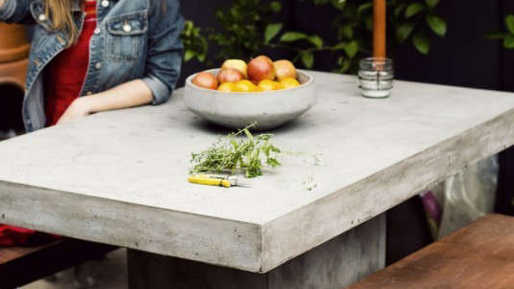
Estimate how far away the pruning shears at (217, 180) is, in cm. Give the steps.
Opposite edges: (187, 179), (247, 183)
Actual size across the view: about 14.0 cm
Size in the image = sqrt((247 - 187)^2 + (183 - 179)^2) = 60 px
Focal length: about 1350 px
Depth = focal length * actual size / size in the image = 1350 * 14.0 / 60 = 315.0 cm
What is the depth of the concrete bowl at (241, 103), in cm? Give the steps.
Opposite edges: (184, 104), (315, 101)
Actual size across the view: about 34.4 cm
Size in the image = sqrt((315 - 184)^2 + (104 - 101)^2) = 131 px
Depth = focal length * actual size / size in the image = 1350 * 34.4 / 131 = 354.5 cm
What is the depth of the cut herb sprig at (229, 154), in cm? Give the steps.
Opposite edges: (192, 155), (280, 160)
Actual size across the view: about 21.2 cm
Size in the image = sqrt((280 - 192)^2 + (160 - 155)^2) = 88 px
Depth = focal length * actual size / size in the image = 1350 * 21.2 / 88 = 325.2 cm
